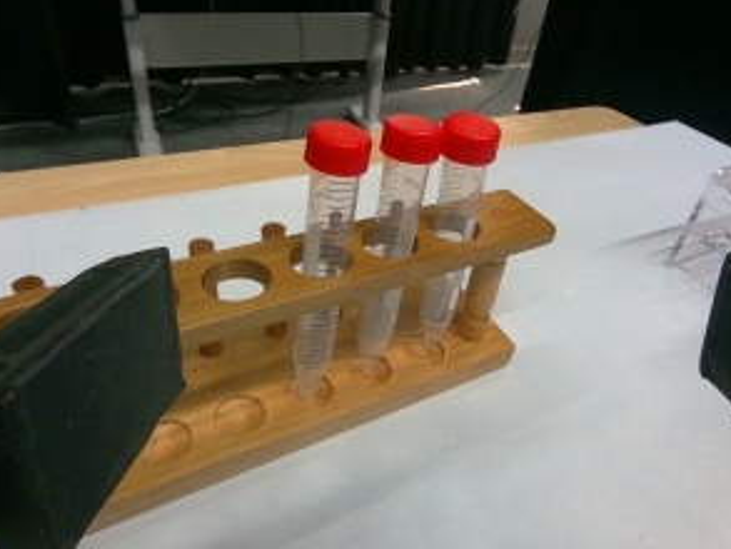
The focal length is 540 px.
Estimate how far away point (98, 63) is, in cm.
191.3
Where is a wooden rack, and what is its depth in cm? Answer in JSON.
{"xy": [235, 422], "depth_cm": 22.0}
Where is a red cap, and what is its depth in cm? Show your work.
Location: (340, 143)
Endpoints: (308, 142), (367, 154)
Span in pixels = √((367 − 308)² + (154 − 142)²) = 60 px
Physical span ≈ 1.9 cm
Depth = focal length × physical span / span in pixels = 540 × 1.9 / 60 = 17.1 cm
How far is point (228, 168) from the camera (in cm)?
44.6
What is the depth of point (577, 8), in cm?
137.3
